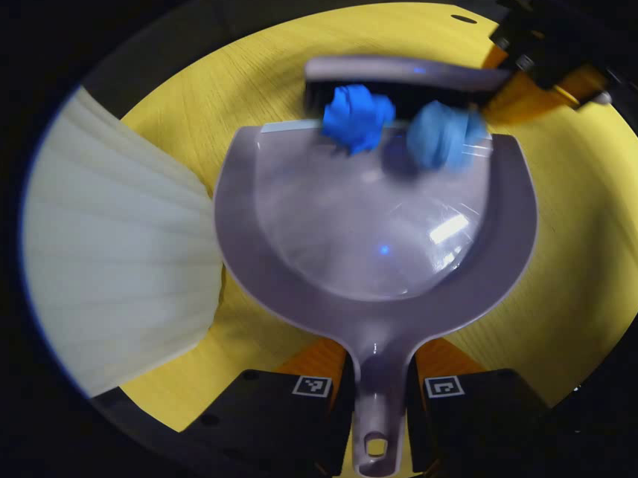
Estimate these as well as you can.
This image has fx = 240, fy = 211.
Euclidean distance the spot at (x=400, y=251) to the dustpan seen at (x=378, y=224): 1 in
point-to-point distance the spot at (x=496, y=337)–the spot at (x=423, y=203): 6 in
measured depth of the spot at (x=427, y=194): 6 in
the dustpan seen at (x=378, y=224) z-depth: 6 in
